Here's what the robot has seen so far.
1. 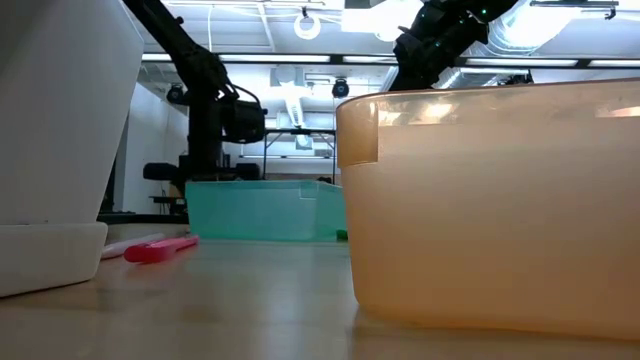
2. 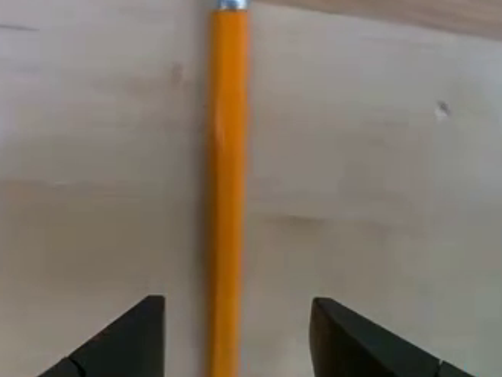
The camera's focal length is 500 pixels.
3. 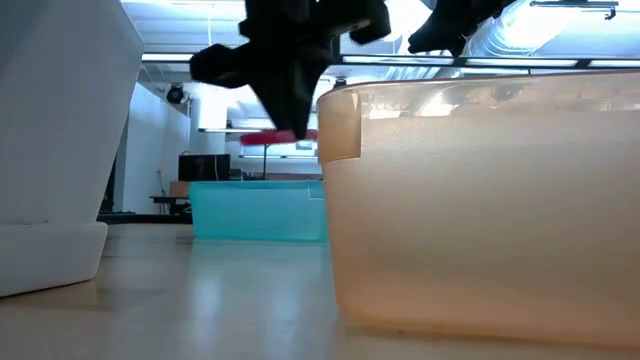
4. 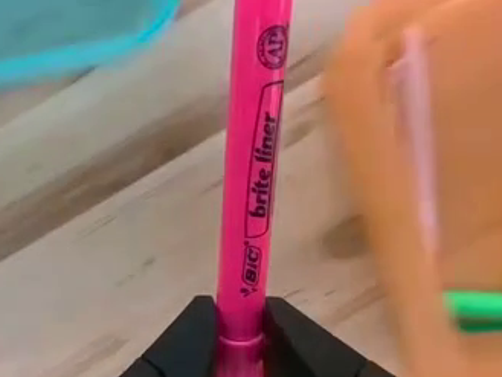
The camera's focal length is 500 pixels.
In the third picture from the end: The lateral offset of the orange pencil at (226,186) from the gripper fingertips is 0.5 cm left.
